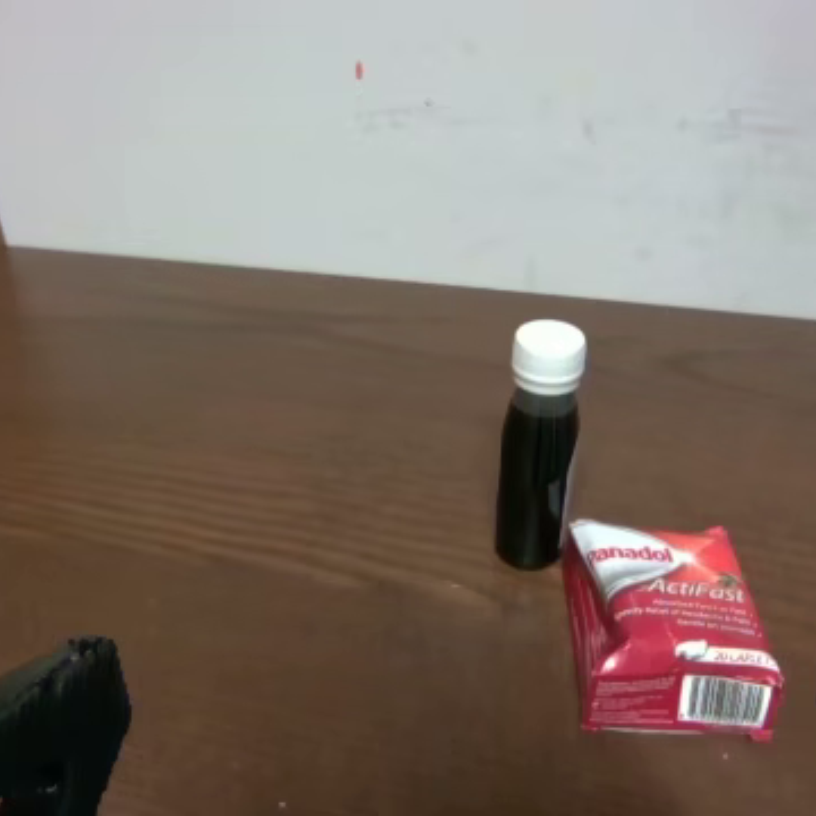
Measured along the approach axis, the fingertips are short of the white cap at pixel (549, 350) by 207 mm.
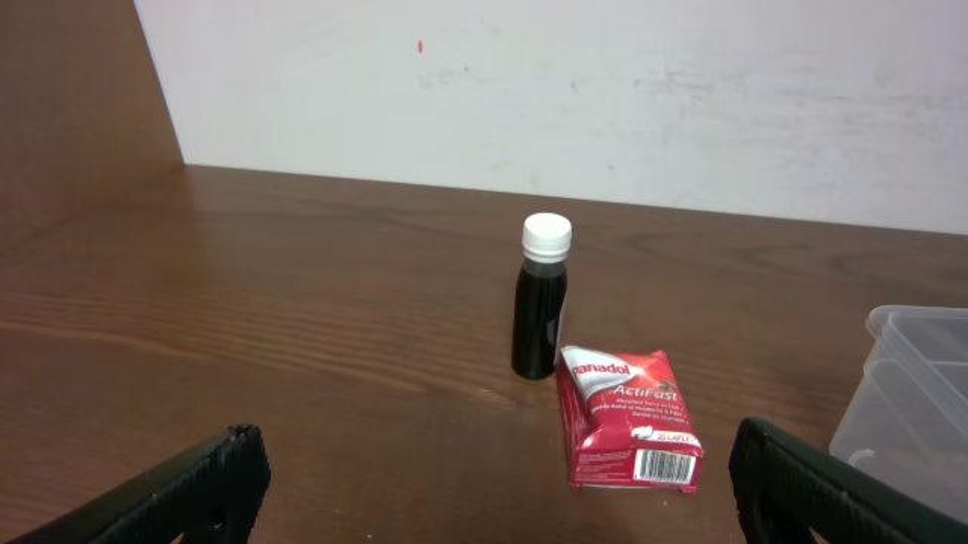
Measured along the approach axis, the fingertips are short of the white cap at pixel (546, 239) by 205 mm.
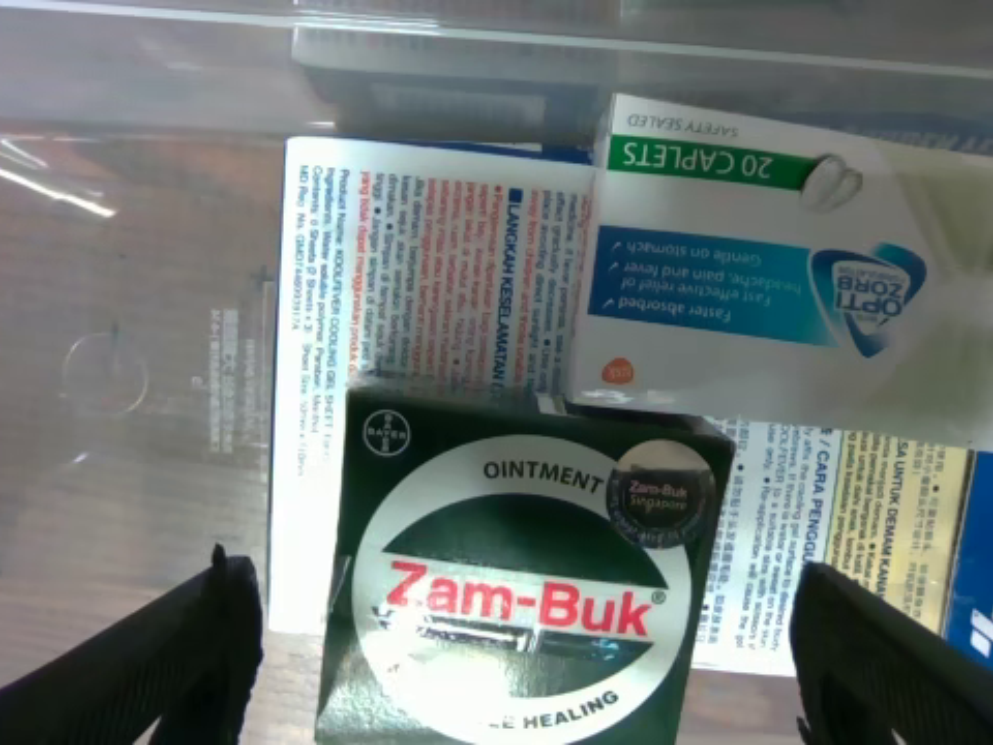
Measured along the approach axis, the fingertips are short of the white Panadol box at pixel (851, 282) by 30 mm.
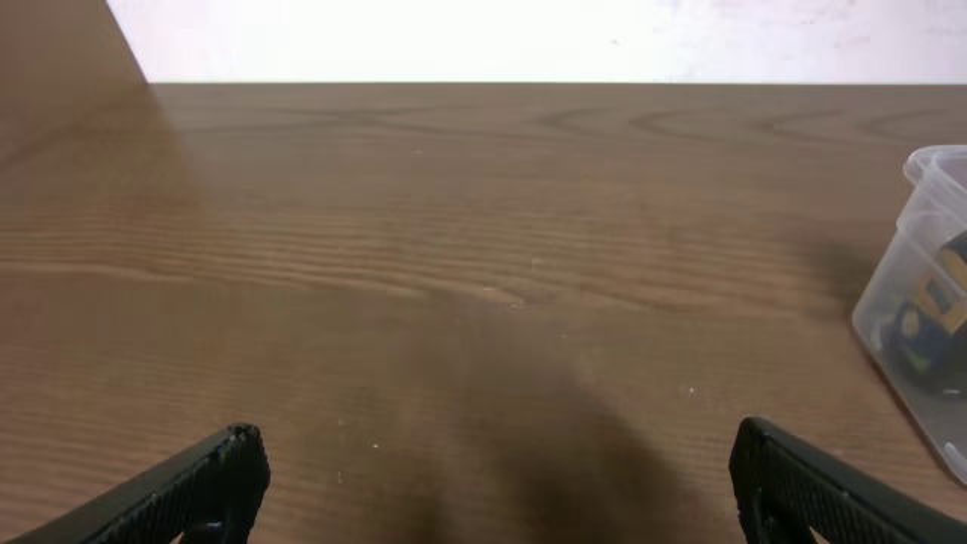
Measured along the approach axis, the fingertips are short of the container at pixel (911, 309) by 126 mm.
